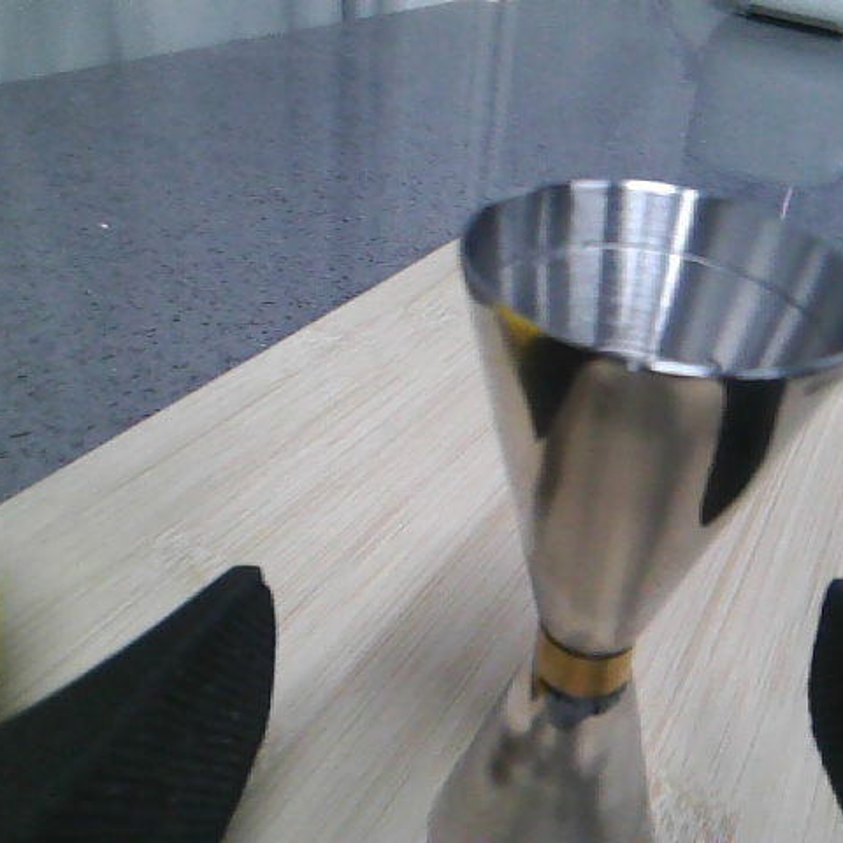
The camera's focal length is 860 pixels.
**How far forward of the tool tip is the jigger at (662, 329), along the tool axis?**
0.9 cm

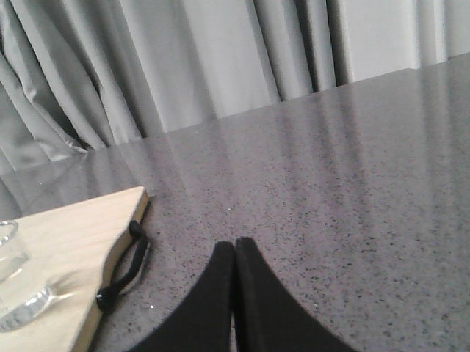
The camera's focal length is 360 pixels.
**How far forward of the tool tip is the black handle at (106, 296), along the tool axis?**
11.7 cm

